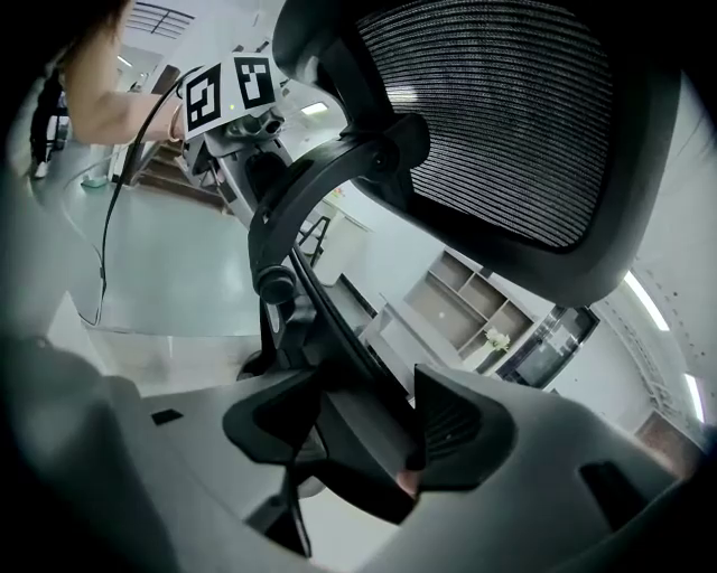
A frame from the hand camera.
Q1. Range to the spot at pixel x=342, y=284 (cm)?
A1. 205.4

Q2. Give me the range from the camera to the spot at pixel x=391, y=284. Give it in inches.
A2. 65.4

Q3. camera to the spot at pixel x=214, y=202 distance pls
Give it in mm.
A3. 1595

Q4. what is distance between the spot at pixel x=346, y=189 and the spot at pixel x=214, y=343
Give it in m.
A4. 2.012

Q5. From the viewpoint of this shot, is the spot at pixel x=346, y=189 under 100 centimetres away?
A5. nope

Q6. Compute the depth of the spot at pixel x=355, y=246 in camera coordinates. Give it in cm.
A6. 173.4

